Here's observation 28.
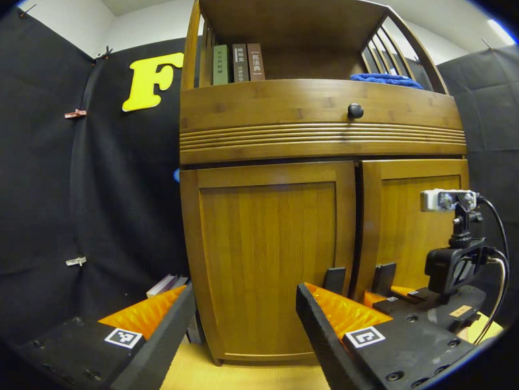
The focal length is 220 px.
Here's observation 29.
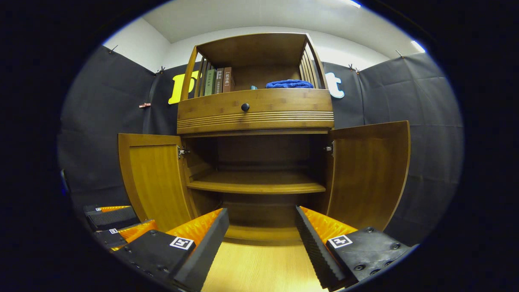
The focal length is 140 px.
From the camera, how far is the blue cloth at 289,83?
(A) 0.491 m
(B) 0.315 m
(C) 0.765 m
A
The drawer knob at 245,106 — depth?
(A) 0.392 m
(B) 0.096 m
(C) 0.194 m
A
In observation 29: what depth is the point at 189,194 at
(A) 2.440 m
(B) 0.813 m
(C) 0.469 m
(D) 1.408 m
C
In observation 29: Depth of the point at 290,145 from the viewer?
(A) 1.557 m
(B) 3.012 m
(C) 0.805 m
C
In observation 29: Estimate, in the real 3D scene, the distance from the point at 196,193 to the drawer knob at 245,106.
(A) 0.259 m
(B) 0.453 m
B
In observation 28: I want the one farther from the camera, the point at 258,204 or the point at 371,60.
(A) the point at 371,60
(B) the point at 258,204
A
